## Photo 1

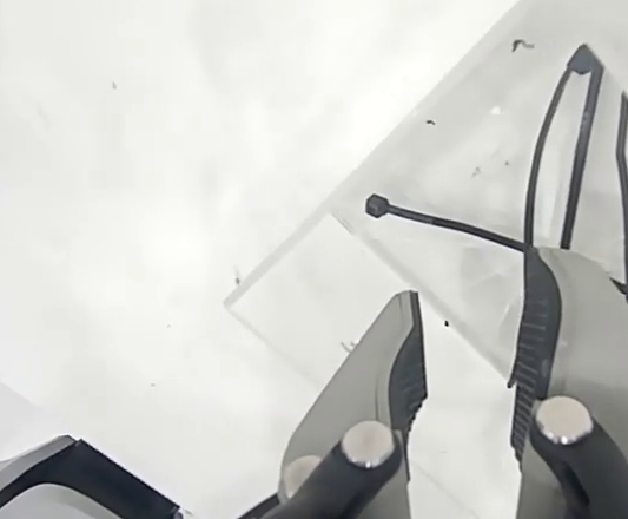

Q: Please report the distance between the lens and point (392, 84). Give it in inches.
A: Roughly 4.8 inches from the viewpoint.
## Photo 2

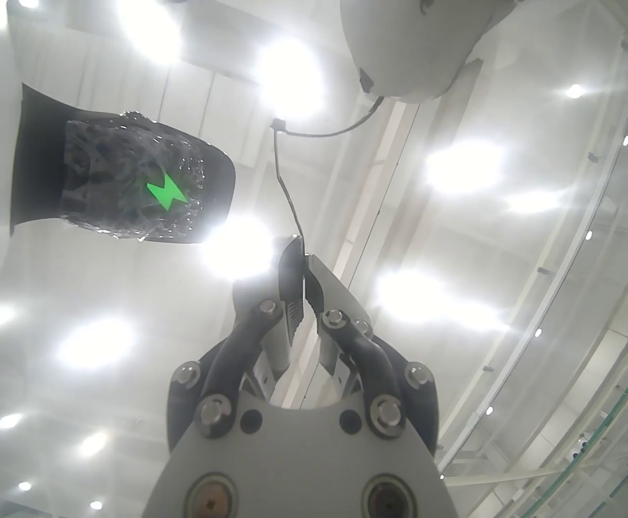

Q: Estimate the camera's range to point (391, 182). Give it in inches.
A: Maybe 179.5 inches.
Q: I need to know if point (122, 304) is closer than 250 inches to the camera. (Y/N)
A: Y
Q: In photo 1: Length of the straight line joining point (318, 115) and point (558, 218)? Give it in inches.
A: Around 2.4 inches, point to point.
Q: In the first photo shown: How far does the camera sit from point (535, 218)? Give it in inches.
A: Looks like 4.7 inches.
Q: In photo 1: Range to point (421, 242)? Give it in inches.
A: 5.5 inches.
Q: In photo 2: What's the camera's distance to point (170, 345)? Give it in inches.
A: I'd estimate 156.0 inches.
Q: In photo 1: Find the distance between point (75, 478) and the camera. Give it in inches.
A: 22.4 inches.
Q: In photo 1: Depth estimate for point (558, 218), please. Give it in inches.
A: That's 4.6 inches.
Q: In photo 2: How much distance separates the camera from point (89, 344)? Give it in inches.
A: The camera is 139.5 inches from point (89, 344).
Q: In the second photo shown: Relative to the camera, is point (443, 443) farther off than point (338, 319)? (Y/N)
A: Y
